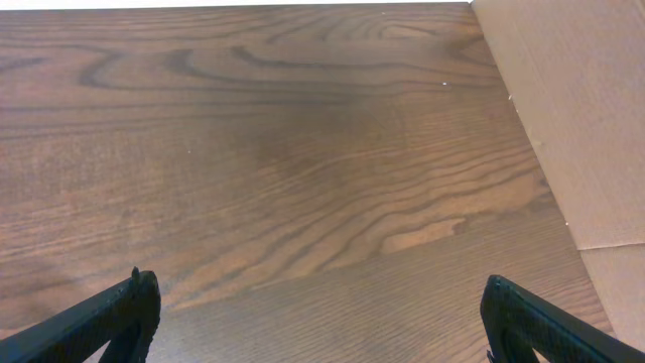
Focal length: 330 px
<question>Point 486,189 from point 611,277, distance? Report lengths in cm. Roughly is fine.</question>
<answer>19</answer>
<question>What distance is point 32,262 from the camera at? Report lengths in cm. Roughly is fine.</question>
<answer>29</answer>
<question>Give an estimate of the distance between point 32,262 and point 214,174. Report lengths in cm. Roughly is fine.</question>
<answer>18</answer>
